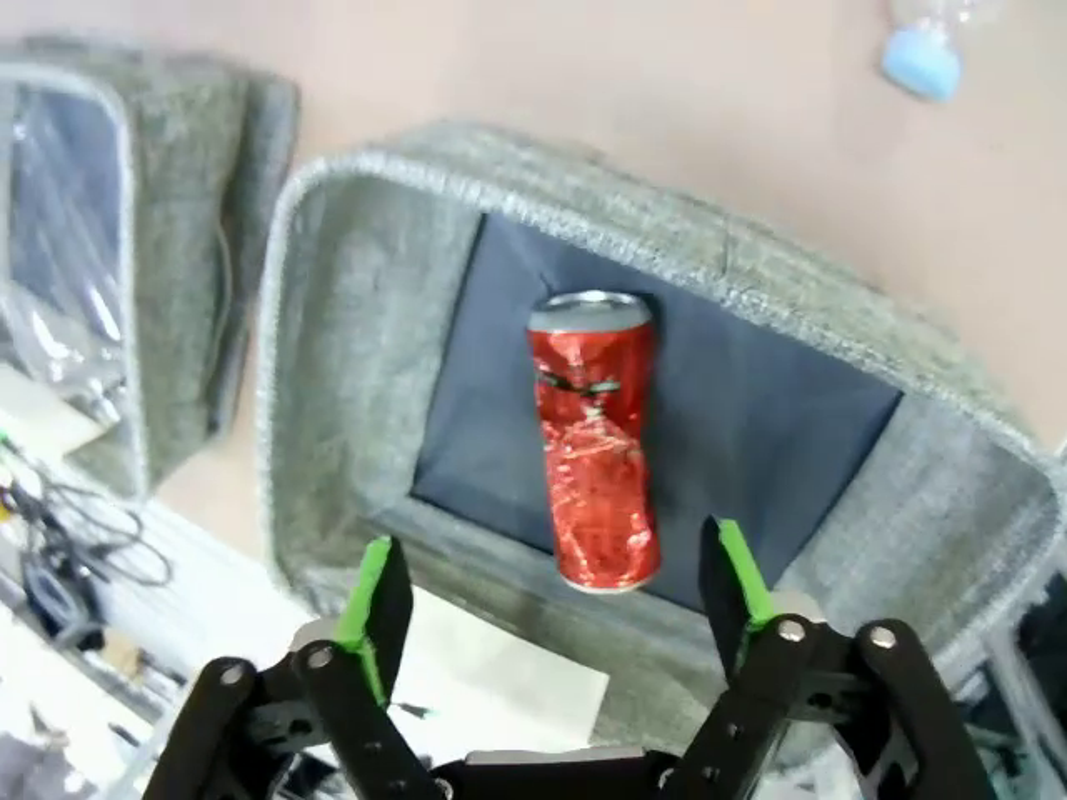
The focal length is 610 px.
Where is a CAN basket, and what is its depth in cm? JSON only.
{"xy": [335, 200], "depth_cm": 18.6}
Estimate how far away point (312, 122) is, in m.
0.26
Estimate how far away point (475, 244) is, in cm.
26.1
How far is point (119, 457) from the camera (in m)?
0.30
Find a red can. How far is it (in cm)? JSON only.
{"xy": [592, 459], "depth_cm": 24.6}
